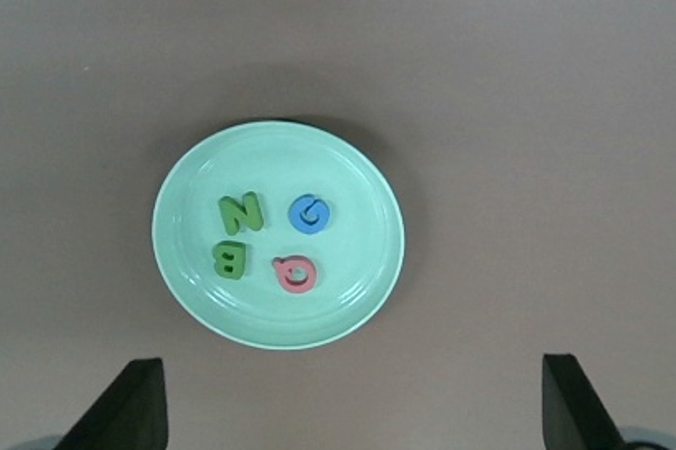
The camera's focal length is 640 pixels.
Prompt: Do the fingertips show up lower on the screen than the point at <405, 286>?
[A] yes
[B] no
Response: A

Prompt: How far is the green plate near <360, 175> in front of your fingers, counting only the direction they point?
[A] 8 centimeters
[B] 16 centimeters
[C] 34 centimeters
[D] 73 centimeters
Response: C

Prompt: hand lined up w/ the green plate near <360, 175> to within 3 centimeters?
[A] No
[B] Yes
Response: B

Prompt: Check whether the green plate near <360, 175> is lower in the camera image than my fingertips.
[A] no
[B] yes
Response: A

